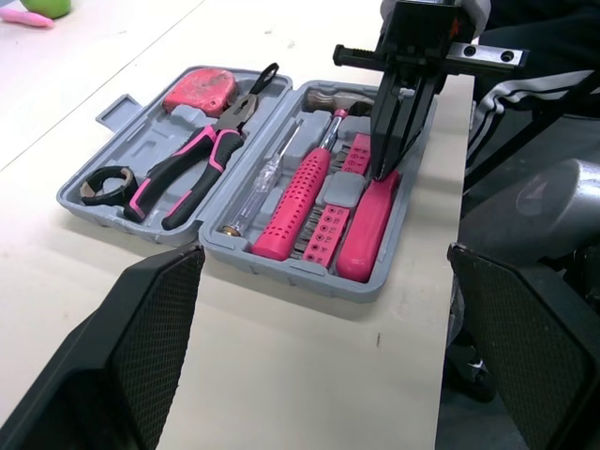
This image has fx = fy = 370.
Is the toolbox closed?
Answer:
No, the toolbox is lying open.
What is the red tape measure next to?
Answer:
The red tape measure is next to the pliers.
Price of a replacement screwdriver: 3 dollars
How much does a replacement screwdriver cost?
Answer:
A replacement screwdriver costs 3 dollars.
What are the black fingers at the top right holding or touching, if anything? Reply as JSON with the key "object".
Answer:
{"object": "smooth pink handle"}
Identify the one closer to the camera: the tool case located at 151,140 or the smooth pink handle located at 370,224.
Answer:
the smooth pink handle
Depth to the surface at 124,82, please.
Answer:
about 16.9 inches
